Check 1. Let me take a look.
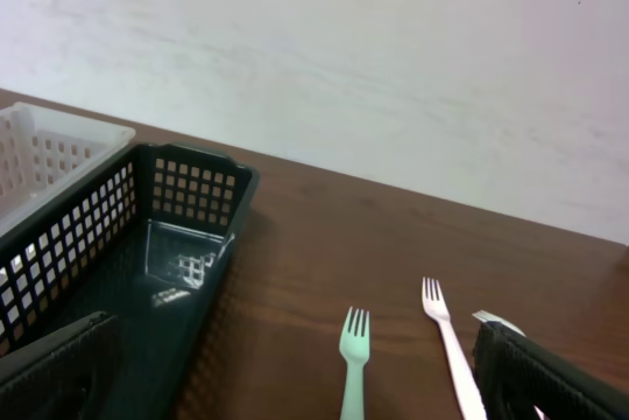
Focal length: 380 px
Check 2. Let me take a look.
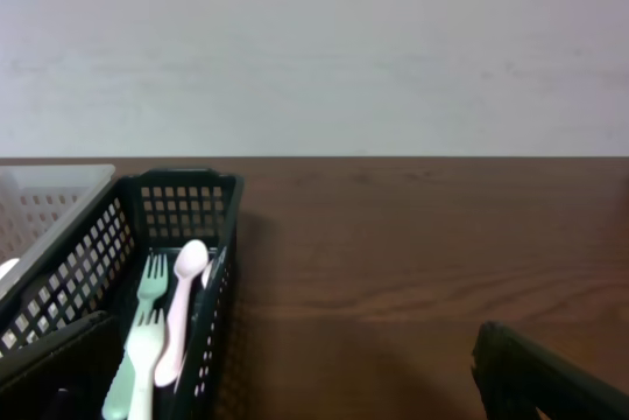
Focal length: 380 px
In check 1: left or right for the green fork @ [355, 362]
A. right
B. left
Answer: A
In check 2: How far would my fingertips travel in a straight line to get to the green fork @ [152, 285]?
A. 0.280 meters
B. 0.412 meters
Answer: A
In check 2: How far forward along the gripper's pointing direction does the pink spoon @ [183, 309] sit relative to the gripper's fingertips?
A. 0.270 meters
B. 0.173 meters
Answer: B
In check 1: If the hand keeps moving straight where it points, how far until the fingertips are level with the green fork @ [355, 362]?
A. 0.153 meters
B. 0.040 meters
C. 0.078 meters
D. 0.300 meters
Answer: A
